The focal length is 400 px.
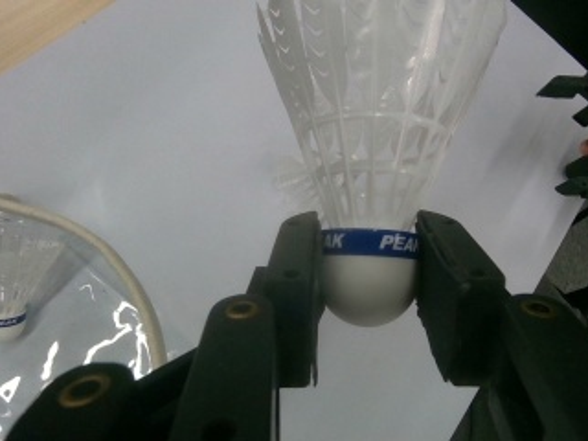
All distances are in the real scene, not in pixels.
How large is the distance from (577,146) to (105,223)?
51.5 centimetres

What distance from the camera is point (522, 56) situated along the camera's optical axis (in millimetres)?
464

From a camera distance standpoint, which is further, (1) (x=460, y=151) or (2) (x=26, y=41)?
(1) (x=460, y=151)

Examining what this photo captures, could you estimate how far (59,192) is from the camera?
1.108 ft

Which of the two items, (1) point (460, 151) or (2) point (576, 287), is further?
(2) point (576, 287)

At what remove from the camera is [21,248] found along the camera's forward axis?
0.29 metres

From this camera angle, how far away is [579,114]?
375 mm

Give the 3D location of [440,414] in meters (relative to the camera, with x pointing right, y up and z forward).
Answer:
(0.133, -0.177, 0.352)

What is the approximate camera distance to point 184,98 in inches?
14.77

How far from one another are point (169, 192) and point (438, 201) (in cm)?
26.0

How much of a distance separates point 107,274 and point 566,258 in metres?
1.31

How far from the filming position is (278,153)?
381 mm

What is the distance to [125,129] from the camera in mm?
359

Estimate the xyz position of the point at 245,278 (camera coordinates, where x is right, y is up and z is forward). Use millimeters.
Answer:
(-41, -50, 348)

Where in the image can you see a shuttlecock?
(372,138)

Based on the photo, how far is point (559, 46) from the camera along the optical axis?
0.48m

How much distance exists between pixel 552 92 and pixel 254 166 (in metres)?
0.29

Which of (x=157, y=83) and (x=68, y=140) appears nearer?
(x=68, y=140)
